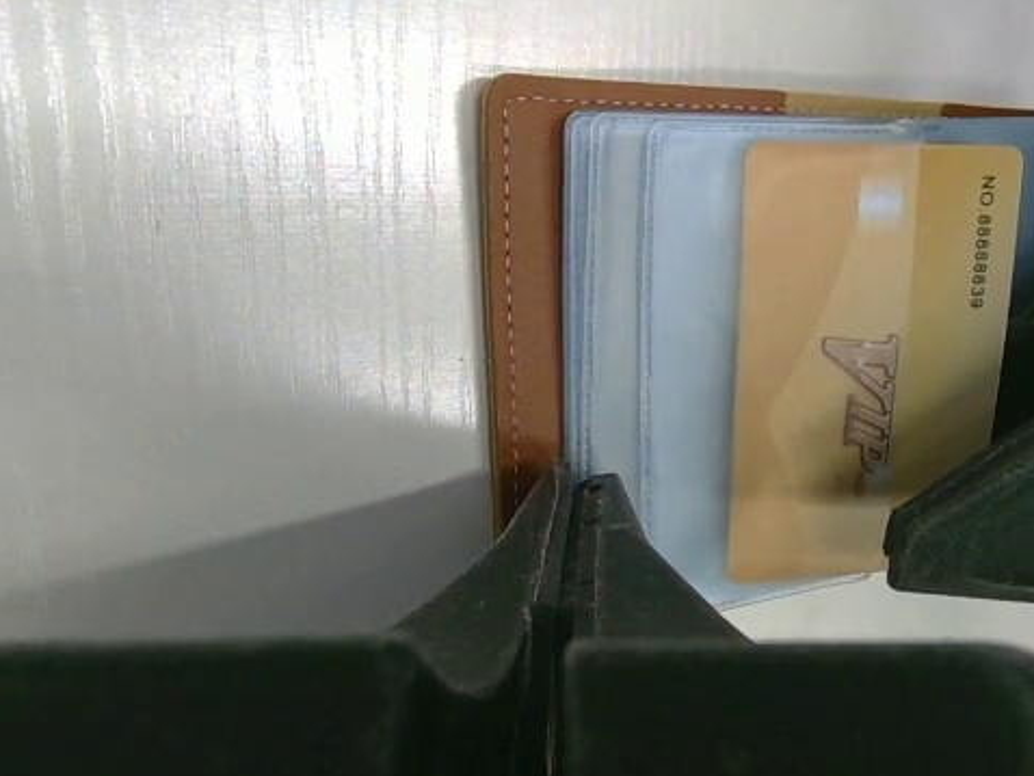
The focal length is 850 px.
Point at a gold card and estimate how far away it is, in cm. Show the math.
Location: (875, 284)
Edges: (866, 570), (884, 145)
Span in the image = √((884 - 866)² + (570 - 145)²) = 425 px
Real span ≈ 8.2 cm
Distance = focal length × real span / span in the image = 850 × 8.2 / 425 = 16.4 cm
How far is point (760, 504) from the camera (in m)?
0.161
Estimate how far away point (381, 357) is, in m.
0.128
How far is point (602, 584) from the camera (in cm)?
9.3
